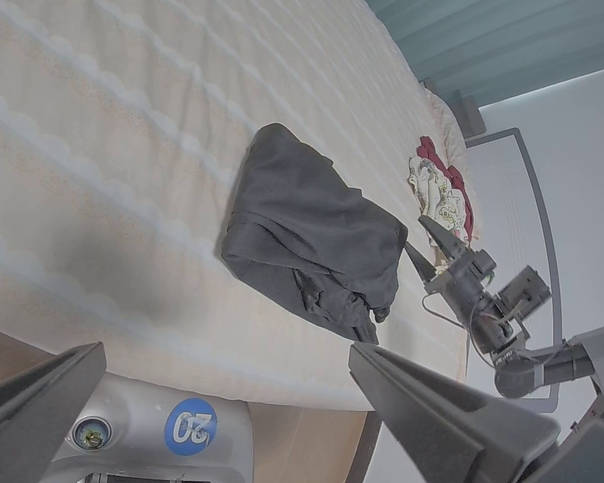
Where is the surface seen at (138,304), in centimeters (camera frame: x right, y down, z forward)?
(-11.4, 4.8, 16.5)

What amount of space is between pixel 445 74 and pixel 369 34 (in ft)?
3.75

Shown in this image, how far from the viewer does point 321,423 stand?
1.02 m

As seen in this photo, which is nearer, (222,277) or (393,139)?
(222,277)

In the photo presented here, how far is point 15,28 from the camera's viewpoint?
0.280ft

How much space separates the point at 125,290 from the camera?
15.8cm

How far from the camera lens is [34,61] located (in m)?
0.10

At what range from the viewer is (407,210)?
2.123 ft

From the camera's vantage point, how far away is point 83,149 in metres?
0.14

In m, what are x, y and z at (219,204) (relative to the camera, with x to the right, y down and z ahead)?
(-0.073, -0.033, 0.230)

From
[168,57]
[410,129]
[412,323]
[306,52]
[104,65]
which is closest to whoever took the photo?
[104,65]

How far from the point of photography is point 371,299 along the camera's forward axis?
361mm

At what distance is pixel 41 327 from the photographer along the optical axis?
11.6 centimetres

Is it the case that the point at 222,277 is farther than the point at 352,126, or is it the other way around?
the point at 352,126

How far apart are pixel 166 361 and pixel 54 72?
0.807 ft

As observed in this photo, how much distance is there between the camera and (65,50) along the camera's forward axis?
12.2 centimetres

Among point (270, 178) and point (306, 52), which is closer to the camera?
point (270, 178)

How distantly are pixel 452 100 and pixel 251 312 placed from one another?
218.3 centimetres

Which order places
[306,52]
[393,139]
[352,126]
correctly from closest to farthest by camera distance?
[306,52] < [352,126] < [393,139]

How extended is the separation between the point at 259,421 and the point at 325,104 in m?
0.92

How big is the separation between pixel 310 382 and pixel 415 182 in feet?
1.90

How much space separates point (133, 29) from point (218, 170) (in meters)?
0.17

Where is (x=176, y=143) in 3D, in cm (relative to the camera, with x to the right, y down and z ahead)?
(-10.3, -8.4, 19.9)
